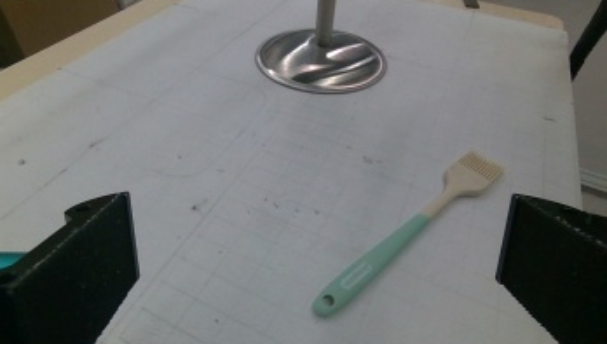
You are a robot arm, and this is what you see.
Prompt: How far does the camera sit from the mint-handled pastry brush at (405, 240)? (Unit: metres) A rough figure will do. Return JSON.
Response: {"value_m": 0.26}

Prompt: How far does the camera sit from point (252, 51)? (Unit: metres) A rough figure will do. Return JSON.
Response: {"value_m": 0.44}

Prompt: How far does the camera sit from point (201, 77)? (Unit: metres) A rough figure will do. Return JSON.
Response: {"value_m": 0.40}

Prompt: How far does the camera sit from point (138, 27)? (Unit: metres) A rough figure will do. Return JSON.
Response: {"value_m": 0.47}

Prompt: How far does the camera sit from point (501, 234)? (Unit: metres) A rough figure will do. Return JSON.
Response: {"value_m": 0.28}

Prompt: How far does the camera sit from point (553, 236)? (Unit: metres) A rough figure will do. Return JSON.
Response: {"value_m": 0.07}

